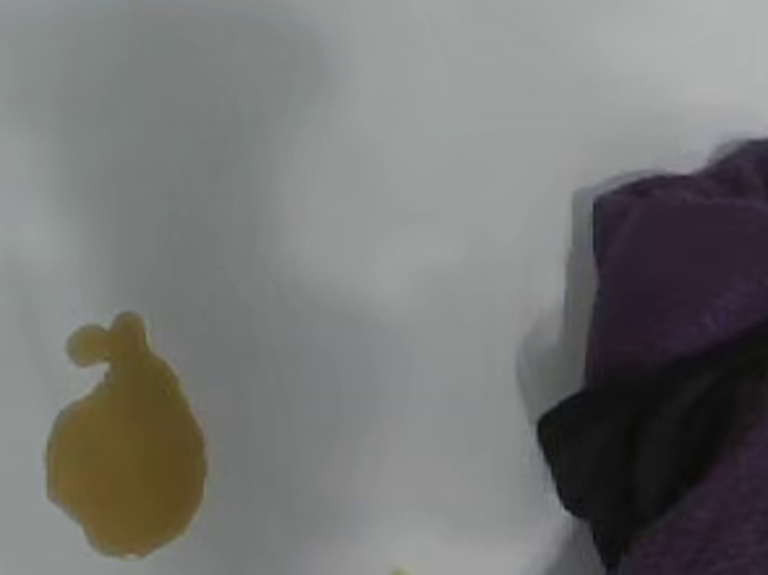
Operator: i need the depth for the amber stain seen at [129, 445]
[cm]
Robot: It's 32.2cm away.
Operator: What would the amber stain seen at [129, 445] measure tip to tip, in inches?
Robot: About 2.3in.
